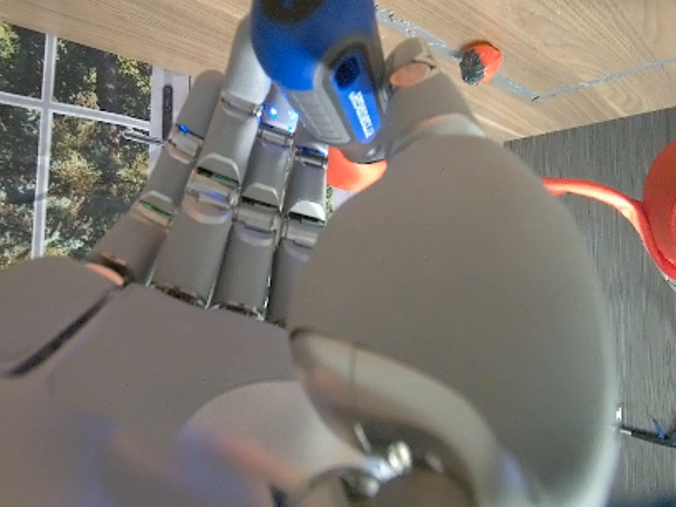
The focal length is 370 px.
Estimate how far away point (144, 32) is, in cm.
43.0
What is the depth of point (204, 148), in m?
0.115
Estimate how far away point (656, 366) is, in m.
1.469
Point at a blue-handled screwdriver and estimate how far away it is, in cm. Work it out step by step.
Pixel: (320, 33)
Opposite edges: (257, 58), (378, 39)
Span in pixels = sqrt((378 - 257)^2 + (58 - 39)^2) = 122 px
Real span: about 3.0 cm
Depth = focal length * real span / span in pixels = 370 * 3.0 / 122 = 9.1 cm
